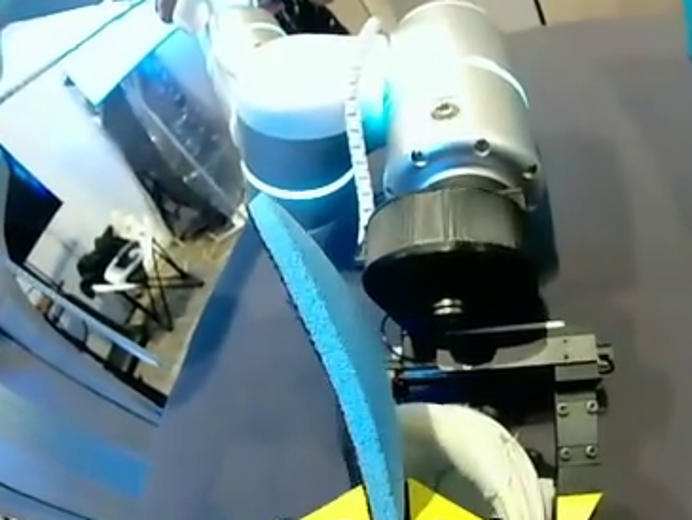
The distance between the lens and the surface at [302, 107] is 0.245 m.
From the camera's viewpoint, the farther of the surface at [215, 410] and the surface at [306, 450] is the surface at [215, 410].
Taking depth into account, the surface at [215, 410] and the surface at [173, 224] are 2.909 m apart.
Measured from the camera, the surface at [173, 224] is 2.940 m away.
